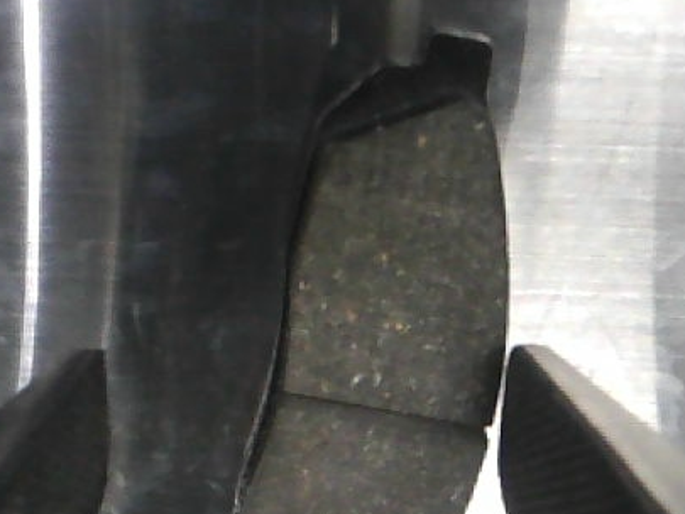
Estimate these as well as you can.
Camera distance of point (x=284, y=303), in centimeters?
Approximately 13.8 centimeters.
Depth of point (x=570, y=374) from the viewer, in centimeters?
Approximately 11.7 centimeters.
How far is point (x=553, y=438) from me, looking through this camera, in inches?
Approximately 4.4 inches.
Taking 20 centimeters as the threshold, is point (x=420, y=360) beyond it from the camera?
No.
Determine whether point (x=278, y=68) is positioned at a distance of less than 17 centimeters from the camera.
Yes.
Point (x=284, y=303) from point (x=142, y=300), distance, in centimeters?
Approximately 2.4 centimeters.
